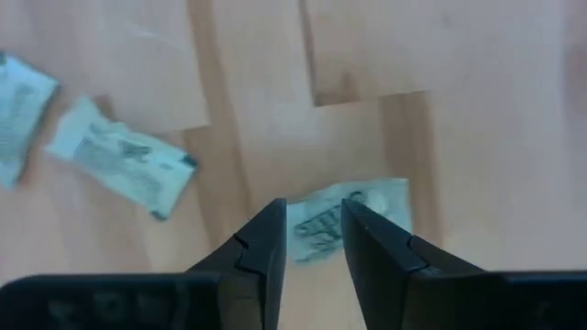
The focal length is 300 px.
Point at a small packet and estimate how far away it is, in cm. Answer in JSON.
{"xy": [143, 168], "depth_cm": 12.7}
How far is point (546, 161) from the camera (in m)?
0.107
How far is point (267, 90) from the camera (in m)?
0.118
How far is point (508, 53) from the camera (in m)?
0.103
